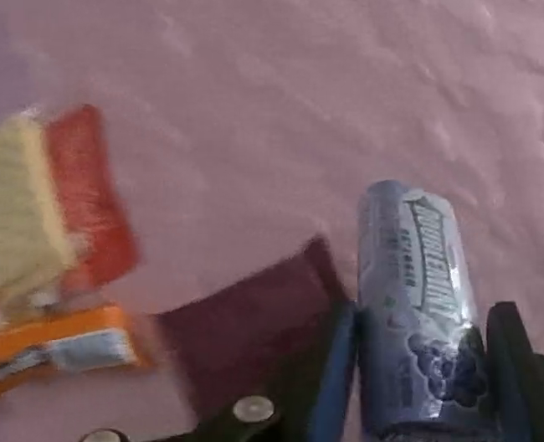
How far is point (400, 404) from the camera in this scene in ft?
0.329

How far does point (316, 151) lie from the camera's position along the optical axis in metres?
0.232

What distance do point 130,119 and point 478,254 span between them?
0.175 meters

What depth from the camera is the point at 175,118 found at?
0.242 metres

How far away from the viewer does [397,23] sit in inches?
10.18

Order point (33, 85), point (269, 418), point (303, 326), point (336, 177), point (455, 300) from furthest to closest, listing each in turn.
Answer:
1. point (33, 85)
2. point (336, 177)
3. point (303, 326)
4. point (455, 300)
5. point (269, 418)

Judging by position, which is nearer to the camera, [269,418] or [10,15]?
[269,418]

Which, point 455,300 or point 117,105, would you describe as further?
point 117,105

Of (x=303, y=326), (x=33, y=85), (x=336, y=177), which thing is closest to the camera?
(x=303, y=326)

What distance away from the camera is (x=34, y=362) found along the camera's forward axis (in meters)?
0.181

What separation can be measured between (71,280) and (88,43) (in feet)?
0.434

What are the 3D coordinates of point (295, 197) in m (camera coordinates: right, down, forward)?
(0.010, -0.010, 0.225)

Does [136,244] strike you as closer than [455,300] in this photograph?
No

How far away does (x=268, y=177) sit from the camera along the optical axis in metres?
0.229

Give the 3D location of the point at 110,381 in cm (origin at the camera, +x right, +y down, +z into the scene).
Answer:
(-7.0, 6.5, 19.9)

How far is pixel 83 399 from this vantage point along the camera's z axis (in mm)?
197

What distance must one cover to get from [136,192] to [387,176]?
0.375 feet

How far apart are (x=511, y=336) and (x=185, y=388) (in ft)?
0.449

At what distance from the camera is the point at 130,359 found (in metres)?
0.195

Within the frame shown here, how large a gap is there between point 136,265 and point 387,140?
0.127m

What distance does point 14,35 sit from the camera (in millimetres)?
268

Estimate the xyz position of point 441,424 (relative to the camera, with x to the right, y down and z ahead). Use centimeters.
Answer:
(3.2, 4.3, 9.6)

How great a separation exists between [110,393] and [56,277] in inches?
2.01
